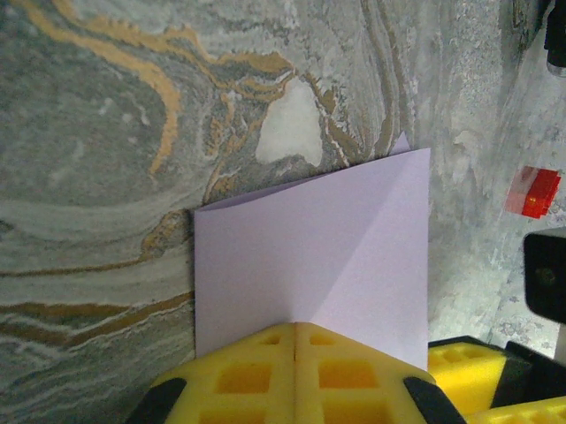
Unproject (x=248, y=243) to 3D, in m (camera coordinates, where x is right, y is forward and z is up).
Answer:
(-0.008, 0.072, -0.006)

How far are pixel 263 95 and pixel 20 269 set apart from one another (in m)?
0.046

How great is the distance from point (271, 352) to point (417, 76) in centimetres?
9.3

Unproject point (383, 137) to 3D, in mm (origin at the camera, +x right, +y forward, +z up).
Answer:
(29, 104, 22)

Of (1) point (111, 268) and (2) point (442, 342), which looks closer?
(1) point (111, 268)

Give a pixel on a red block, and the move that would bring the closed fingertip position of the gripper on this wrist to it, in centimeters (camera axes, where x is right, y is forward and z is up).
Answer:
(532, 193), offset (29.9, 32.7, 5.9)

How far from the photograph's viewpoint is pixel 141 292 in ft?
0.186

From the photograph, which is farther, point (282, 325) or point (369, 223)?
point (369, 223)

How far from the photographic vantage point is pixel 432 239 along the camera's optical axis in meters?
0.171

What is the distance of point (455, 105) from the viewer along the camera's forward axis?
14.2 centimetres

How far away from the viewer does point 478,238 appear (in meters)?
0.264

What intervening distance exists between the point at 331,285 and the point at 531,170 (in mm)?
400

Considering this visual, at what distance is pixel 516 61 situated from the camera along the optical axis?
0.197 m

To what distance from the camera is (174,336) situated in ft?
0.213

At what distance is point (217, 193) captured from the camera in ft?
0.207

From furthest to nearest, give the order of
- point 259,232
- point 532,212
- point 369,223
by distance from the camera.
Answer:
point 532,212 > point 369,223 > point 259,232

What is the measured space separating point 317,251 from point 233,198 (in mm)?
33

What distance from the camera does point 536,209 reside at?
1.371 feet
